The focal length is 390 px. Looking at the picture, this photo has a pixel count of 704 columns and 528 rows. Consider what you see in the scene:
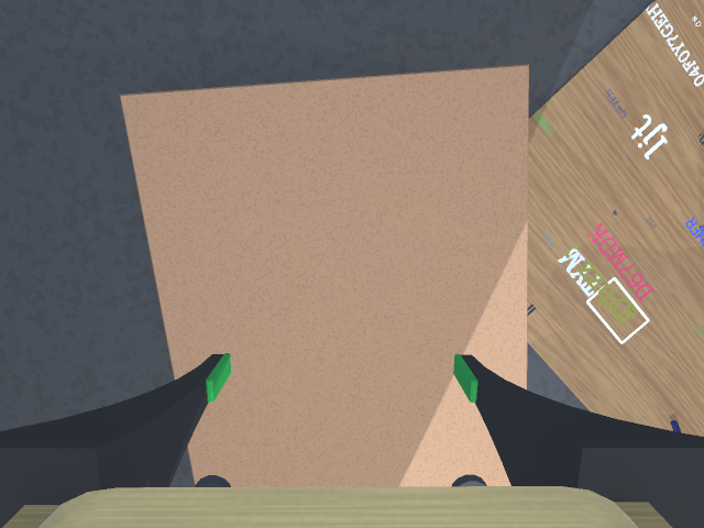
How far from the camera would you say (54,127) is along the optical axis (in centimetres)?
20.7

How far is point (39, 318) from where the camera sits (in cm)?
22.7

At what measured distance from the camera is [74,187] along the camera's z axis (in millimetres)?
214

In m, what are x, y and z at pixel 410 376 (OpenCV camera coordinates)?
(0.030, 0.058, 0.200)

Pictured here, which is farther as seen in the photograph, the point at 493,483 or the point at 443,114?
the point at 493,483

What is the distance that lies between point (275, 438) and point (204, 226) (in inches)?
4.52

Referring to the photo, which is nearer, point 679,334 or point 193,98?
point 193,98

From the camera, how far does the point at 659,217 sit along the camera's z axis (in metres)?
0.236

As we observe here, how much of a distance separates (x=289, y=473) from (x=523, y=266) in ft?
0.533

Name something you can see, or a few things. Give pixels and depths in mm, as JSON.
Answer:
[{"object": "box", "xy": [341, 267], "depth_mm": 186}]

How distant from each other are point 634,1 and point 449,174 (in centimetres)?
15.5

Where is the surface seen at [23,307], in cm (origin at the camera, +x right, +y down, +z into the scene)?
(-19.1, 2.5, 22.5)

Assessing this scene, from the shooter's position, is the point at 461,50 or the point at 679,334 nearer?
the point at 461,50

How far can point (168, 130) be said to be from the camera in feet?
0.556

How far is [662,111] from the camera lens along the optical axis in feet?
0.735

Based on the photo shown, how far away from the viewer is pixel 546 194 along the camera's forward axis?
0.229 metres

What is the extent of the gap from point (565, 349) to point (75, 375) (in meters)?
0.307

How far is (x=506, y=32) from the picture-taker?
213 millimetres
